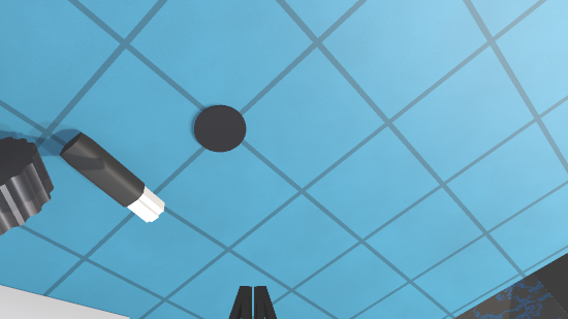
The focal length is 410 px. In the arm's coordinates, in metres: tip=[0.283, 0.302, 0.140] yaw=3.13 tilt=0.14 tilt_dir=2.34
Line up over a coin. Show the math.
Coin: at (220, 128)
Spot straight below the gripper: (236, 151)
Offset right in the picture ≈ -0.007 m
Offset up in the picture ≈ 0.014 m
Picture right, in the arm's axes = (cos(yaw), sin(yaw)) = (cos(3.13), sin(3.13)) = (-1.000, 0.012)
Picture up, in the arm's axes = (-sin(yaw), cos(yaw)) = (-0.012, -1.000)
Move = offset right × picture right + offset up × picture up = -0.007 × (-1.000, 0.012) + 0.014 × (-0.012, -1.000) = (0.007, -0.014) m
Goal = tip + move = (0.283, 0.302) + (0.007, -0.014) = (0.290, 0.288) m
Distance to move = √(0.007² + (-0.014)²) = 0.016 m
Lined up to begin with (within 0.02 m)? 0.016 < 0.02, so yes
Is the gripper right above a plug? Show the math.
Plug: at (112, 177)
Spot straight below the gripper: (236, 151)
Offset right in the picture ≈ -0.058 m
Offset up in the picture ≈ -0.004 m
Picture right, in the arm's axes = (cos(yaw), sin(yaw)) = (cos(3.13), sin(3.13)) = (-1.000, 0.012)
Picture up, in the arm's axes = (-sin(yaw), cos(yaw)) = (-0.012, -1.000)
Move = offset right × picture right + offset up × picture up = -0.058 × (-1.000, 0.012) + (-0.004) × (-0.012, -1.000) = (0.058, 0.003) m
Goal = tip + move = (0.283, 0.302) + (0.058, 0.003) = (0.341, 0.305) m
Distance to move = √(0.058² + 0.003²) = 0.058 m
Lined up (within 0.02 m)? 0.058 ≥ 0.02, so no
